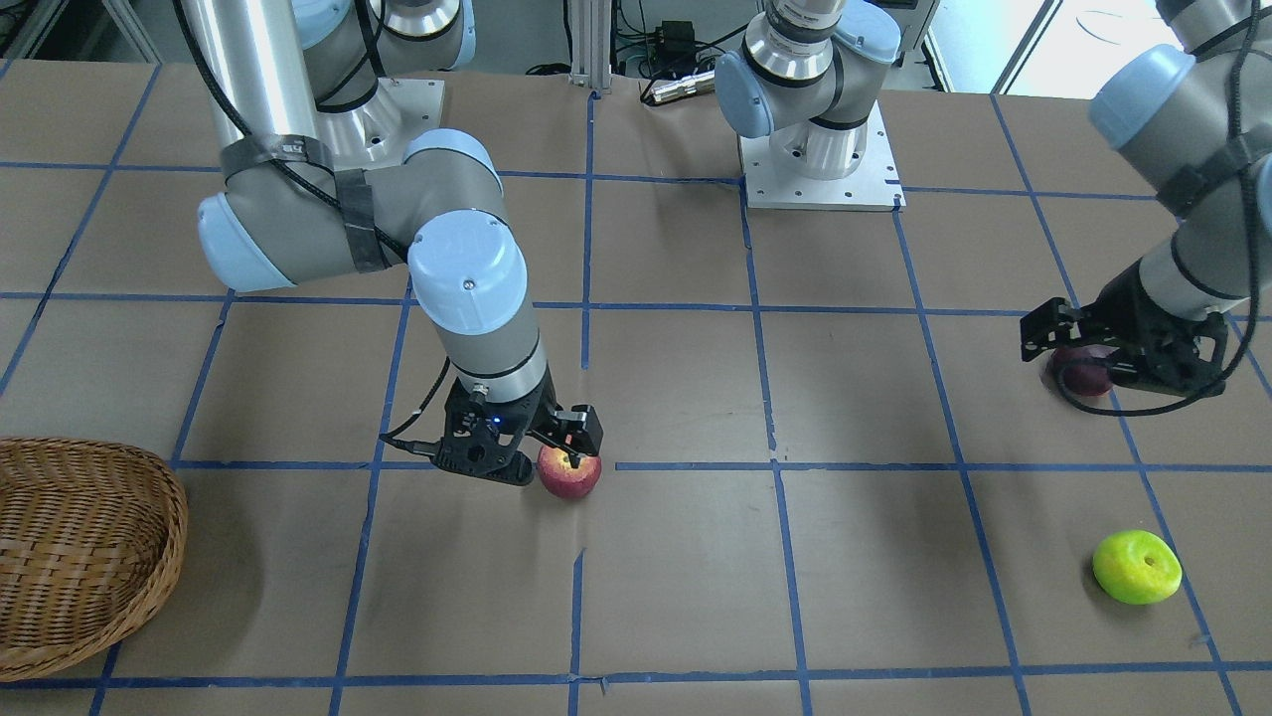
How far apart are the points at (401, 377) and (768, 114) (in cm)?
58.9
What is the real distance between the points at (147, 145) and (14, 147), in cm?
18.9
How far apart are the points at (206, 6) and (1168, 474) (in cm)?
113.7
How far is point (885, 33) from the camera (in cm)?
92.8
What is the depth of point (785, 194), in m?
1.085
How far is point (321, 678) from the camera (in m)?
0.720
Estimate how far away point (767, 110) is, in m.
0.900
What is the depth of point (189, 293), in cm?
94.8
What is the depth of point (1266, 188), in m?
0.477
